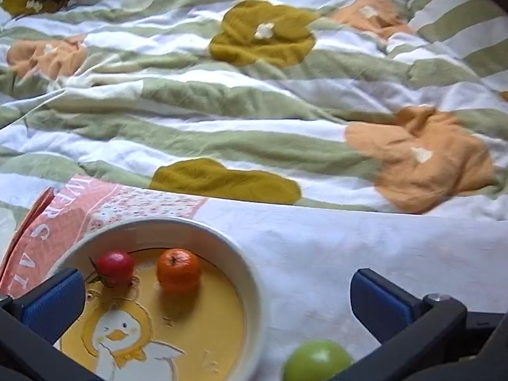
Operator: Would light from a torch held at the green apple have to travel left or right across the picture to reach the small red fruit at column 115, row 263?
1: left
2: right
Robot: 1
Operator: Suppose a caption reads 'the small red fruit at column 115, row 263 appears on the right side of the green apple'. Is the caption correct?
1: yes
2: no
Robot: 2
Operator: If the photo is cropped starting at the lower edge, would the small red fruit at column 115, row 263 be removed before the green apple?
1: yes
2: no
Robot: 2
